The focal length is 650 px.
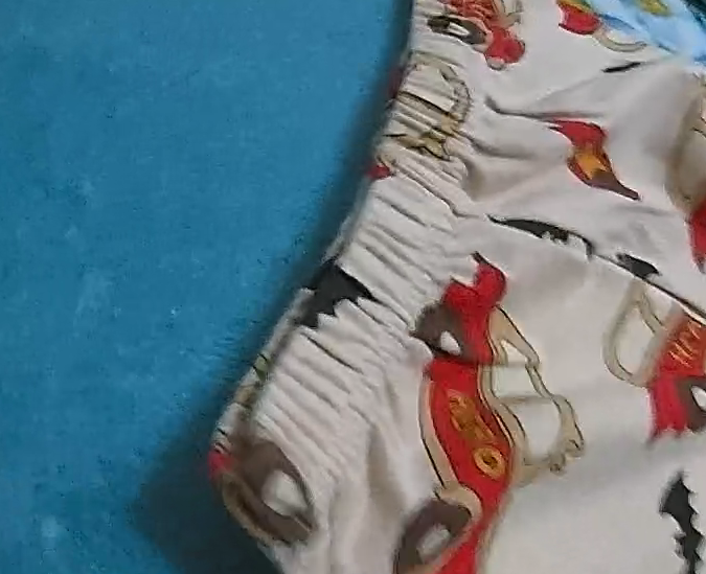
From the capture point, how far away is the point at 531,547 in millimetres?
157

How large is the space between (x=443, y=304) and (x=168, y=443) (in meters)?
0.085

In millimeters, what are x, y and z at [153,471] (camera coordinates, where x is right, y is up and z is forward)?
(-55, -50, 165)

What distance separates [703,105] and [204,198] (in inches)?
8.74

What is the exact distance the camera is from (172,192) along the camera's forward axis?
19.4 centimetres

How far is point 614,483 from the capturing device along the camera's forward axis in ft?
0.565

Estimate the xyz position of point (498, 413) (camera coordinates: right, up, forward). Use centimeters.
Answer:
(3.9, -3.3, 16.7)

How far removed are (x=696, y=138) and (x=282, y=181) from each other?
178 mm

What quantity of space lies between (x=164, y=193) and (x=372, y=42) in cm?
10.6

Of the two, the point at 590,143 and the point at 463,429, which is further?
the point at 590,143

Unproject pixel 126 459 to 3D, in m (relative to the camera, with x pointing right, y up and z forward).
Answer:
(-0.062, -0.046, 0.164)

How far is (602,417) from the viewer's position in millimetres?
178

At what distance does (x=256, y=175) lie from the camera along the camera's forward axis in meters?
0.205

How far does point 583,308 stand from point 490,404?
0.050 meters

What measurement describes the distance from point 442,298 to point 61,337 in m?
0.107

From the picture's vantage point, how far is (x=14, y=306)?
0.167 m

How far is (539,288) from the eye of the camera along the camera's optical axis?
18.8 cm

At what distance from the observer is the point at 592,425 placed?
0.176 m

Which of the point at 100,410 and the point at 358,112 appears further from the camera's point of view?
the point at 358,112

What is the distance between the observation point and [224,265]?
19.2cm
